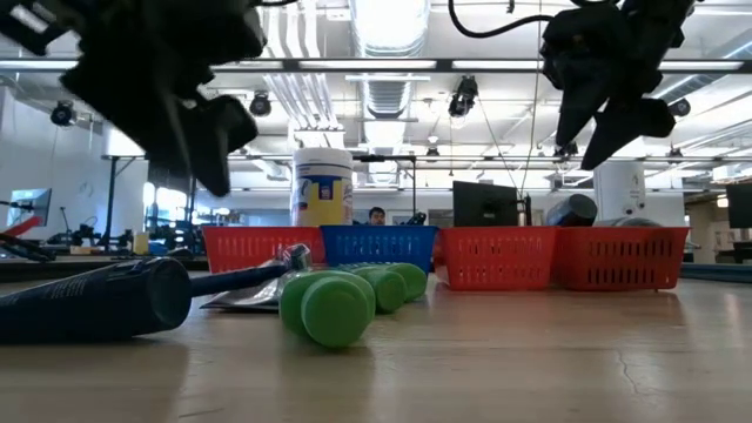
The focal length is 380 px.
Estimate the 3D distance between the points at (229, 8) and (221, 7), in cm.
0.5
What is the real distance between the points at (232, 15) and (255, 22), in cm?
2.5
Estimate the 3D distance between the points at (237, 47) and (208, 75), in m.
0.034
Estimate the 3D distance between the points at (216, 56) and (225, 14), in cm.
4.2
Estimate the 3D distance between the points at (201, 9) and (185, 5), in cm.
1.3
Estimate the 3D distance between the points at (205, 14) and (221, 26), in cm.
1.4
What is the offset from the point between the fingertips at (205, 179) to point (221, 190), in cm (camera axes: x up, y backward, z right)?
-0.6, -2.0, 0.2
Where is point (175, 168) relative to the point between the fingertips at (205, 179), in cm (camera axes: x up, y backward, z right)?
0.4, 2.3, -0.6
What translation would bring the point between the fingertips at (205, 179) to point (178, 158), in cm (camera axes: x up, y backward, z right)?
1.0, 2.3, -0.5
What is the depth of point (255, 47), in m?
0.286
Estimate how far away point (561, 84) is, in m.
0.439
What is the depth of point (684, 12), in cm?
35.1
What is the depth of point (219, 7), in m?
0.247
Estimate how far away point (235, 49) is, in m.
0.285
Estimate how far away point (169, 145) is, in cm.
22.0
